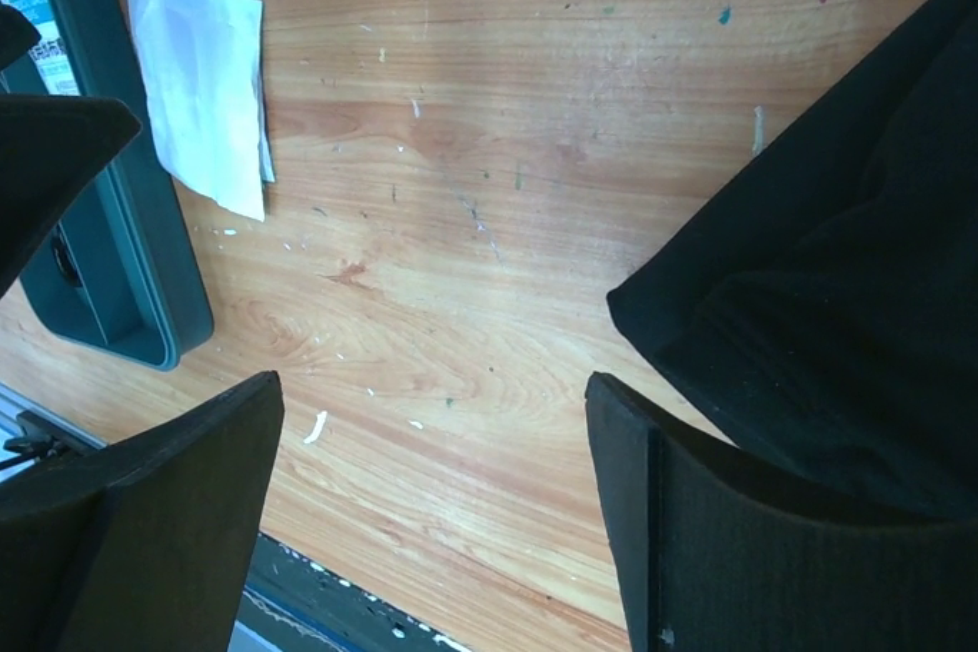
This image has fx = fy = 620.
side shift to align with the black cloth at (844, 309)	right 89 mm
